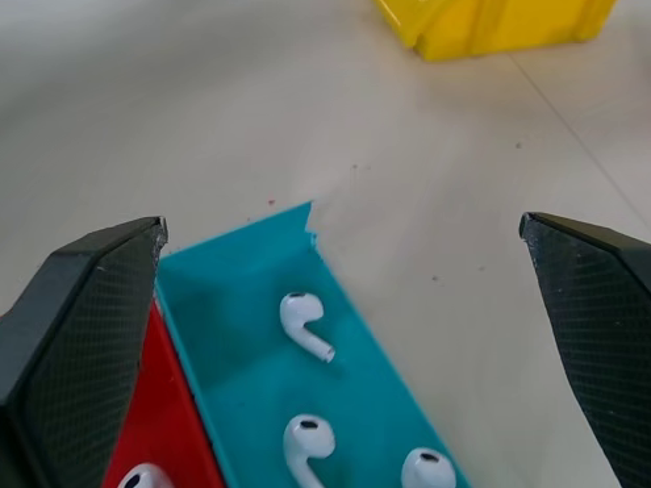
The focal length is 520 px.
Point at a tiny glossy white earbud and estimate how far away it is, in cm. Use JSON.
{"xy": [429, 474], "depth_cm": 17.4}
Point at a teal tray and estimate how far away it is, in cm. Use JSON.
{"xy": [221, 288], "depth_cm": 23.0}
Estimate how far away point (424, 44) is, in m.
0.355
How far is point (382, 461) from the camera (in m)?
0.186
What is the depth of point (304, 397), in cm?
20.2
